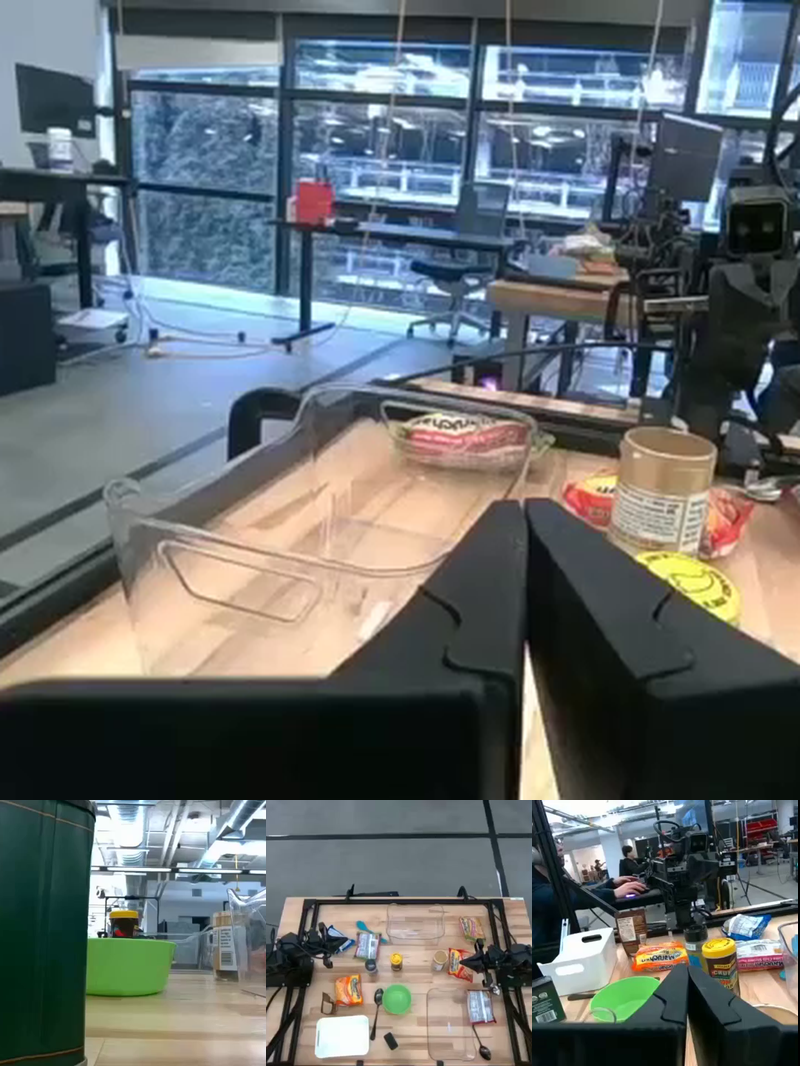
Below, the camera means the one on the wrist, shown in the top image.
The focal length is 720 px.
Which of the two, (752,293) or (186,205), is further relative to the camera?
(186,205)

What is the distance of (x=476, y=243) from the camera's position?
4120mm

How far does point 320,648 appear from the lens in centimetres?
33.0

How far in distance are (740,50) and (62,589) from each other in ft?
15.165

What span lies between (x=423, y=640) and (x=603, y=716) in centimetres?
1.9

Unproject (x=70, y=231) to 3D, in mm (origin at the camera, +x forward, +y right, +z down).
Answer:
(4757, -2074, -1062)

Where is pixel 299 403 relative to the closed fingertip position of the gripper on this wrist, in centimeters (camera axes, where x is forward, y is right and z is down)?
(62.6, -11.9, -1.7)

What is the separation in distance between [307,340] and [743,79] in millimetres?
3055

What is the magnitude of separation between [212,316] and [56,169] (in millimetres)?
1623

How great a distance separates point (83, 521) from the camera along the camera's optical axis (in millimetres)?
2395

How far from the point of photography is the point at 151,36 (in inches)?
202.62

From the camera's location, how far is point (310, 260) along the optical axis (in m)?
4.830

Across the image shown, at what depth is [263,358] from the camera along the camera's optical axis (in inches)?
170.96

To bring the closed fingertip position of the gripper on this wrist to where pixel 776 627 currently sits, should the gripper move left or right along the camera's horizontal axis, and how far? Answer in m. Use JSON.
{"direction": "right", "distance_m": 0.227}

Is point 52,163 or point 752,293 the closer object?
point 752,293

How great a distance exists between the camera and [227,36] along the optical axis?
4.959 m

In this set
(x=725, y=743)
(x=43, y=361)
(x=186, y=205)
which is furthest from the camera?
(x=186, y=205)

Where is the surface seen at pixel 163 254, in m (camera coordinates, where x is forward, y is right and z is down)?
(5.457, -1.717, -1.066)

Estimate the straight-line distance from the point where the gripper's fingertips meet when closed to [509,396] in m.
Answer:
0.836

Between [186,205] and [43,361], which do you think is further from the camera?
[186,205]

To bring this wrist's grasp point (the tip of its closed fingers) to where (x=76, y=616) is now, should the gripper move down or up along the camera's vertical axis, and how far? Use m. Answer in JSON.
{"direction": "down", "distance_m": 0.106}

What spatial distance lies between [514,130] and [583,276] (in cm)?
258.3

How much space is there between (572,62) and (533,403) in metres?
4.070

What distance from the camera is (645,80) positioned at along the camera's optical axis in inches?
164.39

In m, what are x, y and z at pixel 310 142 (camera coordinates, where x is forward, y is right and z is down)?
(4.925, -0.591, -1.724)

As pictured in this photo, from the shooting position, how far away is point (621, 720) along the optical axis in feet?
0.201

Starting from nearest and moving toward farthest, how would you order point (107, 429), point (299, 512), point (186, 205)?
point (299, 512) < point (107, 429) < point (186, 205)
